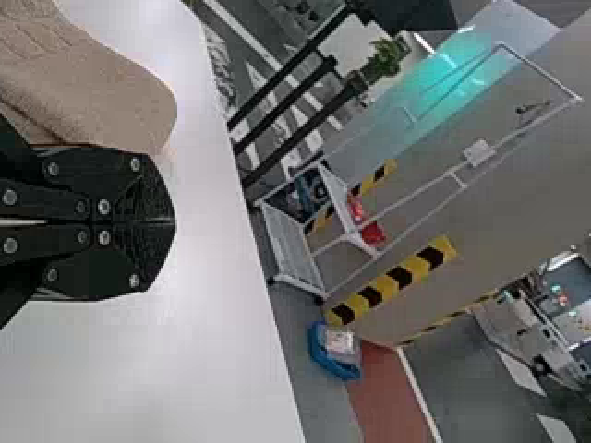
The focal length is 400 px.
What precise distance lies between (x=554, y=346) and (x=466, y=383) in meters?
5.001

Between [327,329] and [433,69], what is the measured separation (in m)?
1.717

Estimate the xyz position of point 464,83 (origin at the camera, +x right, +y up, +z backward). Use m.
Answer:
(0.948, 0.772, -2.205)

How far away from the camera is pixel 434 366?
10.744ft

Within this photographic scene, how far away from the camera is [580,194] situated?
1.883 meters

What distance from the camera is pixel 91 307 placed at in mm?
250

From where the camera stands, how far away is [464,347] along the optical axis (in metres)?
4.462

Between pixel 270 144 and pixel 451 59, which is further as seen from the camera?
pixel 270 144

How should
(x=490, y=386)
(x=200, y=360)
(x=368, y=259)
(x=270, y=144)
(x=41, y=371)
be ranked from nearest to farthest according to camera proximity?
1. (x=41, y=371)
2. (x=200, y=360)
3. (x=368, y=259)
4. (x=270, y=144)
5. (x=490, y=386)

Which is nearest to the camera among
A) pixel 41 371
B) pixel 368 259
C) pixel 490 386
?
pixel 41 371

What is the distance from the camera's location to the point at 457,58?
7.852 ft

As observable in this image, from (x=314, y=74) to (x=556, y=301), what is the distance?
1219.0 centimetres

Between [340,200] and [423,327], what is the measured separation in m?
1.093

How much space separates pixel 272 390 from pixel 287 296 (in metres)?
1.785

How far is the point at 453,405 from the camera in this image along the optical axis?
3.075m

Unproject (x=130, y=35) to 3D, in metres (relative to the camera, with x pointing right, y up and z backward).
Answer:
(-0.213, 0.239, -0.520)

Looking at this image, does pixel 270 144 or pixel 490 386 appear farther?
pixel 490 386

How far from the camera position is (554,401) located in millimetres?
7333

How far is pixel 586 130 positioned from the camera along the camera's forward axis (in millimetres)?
1703

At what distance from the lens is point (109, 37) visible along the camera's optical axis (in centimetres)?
47.5

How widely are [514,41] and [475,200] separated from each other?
101.9 centimetres

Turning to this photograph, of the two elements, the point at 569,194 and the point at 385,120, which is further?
the point at 385,120

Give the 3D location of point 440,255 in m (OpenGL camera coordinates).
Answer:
(0.718, -0.169, -1.962)
